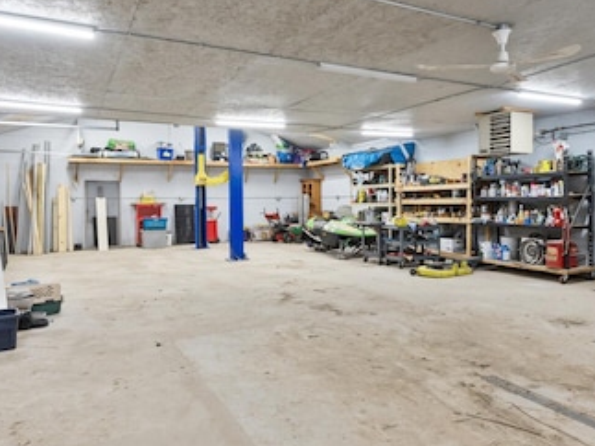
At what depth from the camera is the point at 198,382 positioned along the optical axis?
3141mm

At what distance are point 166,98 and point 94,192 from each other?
6785 millimetres

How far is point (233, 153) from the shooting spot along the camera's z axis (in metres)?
10.1

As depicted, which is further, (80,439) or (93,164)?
(93,164)

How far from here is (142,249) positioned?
1218cm

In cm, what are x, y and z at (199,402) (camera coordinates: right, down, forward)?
(-56, 105, 282)

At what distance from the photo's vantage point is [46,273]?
27.3 feet

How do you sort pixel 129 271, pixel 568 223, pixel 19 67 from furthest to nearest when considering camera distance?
pixel 129 271
pixel 568 223
pixel 19 67

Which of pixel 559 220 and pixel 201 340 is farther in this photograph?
pixel 559 220

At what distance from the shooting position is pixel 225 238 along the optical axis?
1410cm

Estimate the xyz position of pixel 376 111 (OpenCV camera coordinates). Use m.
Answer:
(1.33, -1.84, 7.70)

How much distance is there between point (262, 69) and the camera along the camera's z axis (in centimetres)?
536

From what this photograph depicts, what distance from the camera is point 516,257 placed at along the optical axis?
25.7ft

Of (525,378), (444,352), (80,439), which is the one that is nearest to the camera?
(80,439)

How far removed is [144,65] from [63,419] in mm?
3829

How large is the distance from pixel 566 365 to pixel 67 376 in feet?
11.4

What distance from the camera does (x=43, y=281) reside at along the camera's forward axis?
7.47 meters

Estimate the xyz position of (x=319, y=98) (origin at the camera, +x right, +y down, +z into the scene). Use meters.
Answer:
(0.35, -1.80, 6.80)

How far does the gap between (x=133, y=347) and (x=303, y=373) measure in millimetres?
1535

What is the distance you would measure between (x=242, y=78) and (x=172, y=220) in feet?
27.1

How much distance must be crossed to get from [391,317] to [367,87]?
3.07m

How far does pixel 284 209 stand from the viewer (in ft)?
49.7

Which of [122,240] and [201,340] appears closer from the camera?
[201,340]
